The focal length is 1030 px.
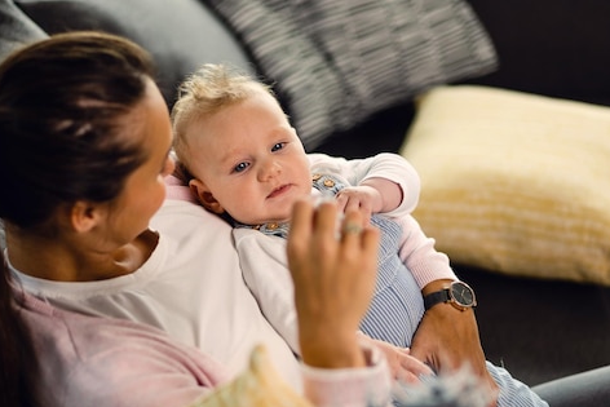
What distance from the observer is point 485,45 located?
2.44 meters

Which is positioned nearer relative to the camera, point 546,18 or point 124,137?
point 124,137

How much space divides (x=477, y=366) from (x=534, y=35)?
1250 mm

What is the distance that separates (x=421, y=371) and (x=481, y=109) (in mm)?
1004

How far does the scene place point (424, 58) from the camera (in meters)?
2.34

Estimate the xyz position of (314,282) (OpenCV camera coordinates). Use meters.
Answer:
(0.01, 0.07, 0.96)

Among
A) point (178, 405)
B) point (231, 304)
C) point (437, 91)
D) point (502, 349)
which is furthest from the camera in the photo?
point (437, 91)

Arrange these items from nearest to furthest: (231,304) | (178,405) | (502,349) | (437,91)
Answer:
(178,405) < (231,304) < (502,349) < (437,91)

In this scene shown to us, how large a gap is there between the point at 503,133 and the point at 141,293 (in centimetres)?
112

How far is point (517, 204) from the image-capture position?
6.44 feet

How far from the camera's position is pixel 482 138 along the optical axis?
2109 millimetres

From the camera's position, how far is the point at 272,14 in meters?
2.13

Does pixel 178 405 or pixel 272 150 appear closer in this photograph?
pixel 178 405

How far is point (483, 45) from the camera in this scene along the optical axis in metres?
2.44

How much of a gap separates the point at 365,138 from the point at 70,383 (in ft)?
4.37

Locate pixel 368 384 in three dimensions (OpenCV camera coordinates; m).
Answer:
(0.06, 0.17, 0.95)

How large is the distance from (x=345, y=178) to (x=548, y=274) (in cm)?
57

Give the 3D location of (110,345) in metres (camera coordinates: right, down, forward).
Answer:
(-0.21, 0.15, 1.10)

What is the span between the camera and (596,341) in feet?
6.19

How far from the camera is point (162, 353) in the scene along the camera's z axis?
1123mm

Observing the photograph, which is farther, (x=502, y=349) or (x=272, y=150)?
(x=502, y=349)

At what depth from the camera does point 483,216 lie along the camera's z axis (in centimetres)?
196

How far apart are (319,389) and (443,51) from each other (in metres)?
1.55
